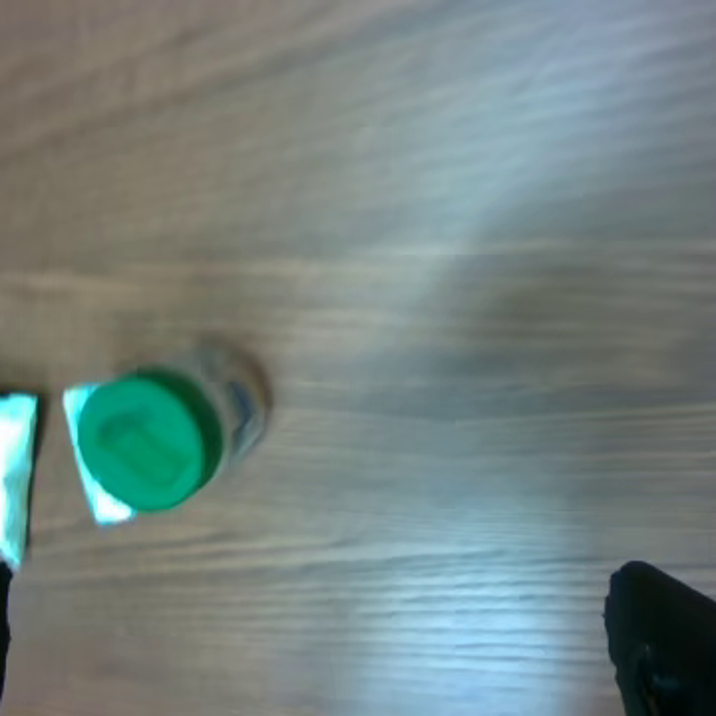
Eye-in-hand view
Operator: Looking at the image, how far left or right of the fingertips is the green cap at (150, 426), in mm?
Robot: 79 mm to the left
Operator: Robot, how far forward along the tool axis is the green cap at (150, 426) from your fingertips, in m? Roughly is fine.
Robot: 0.18 m
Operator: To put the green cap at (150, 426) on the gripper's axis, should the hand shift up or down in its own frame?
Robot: down
